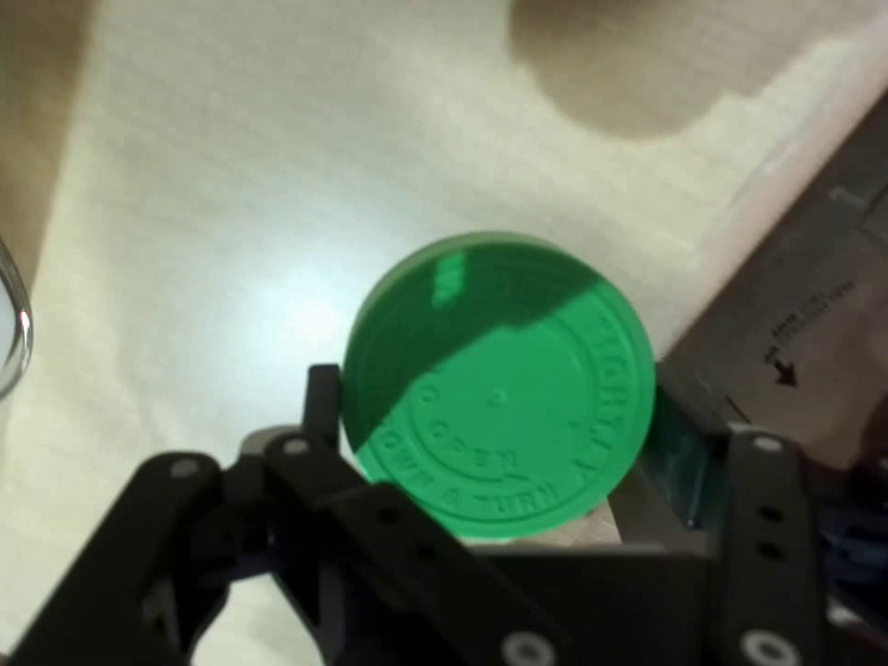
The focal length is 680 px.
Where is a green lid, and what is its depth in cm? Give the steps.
Pixel: (509, 388)
Edge pixels: (367, 298), (628, 470)
Span in pixels = √((628 - 367)² + (470 - 298)²) = 313 px
Real span ≈ 7.2 cm
Depth = focal length · real span / span in pixels = 680 · 7.2 / 313 = 15.6 cm
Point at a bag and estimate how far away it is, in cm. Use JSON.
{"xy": [805, 343], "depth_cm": 27.1}
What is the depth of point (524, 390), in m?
0.15
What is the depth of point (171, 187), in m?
0.29
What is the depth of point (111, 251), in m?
0.31
